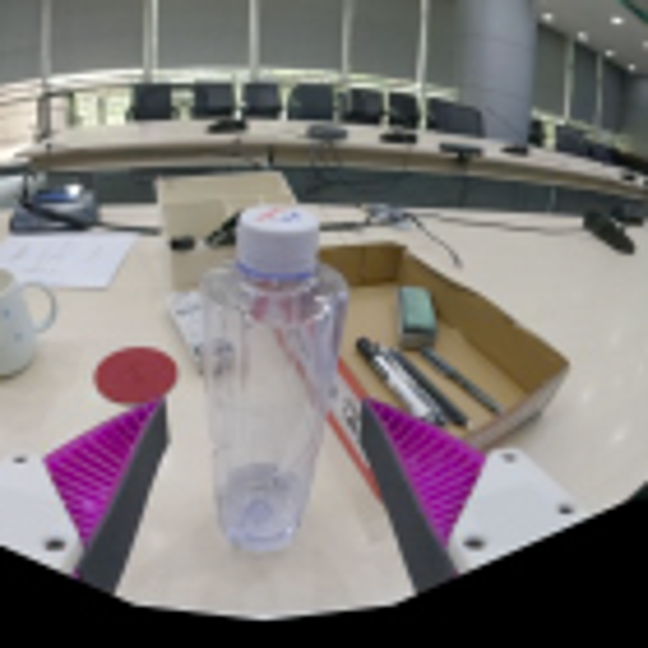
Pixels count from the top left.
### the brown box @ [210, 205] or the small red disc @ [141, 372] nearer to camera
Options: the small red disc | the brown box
the small red disc

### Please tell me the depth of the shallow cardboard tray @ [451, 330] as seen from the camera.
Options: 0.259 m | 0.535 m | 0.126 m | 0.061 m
0.535 m

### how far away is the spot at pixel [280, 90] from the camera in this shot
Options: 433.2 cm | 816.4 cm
433.2 cm

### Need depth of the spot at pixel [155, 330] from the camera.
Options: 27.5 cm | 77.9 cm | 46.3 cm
46.3 cm

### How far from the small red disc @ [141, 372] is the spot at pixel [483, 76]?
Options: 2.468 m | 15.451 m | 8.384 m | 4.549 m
4.549 m

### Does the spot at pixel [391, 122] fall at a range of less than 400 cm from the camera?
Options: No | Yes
No

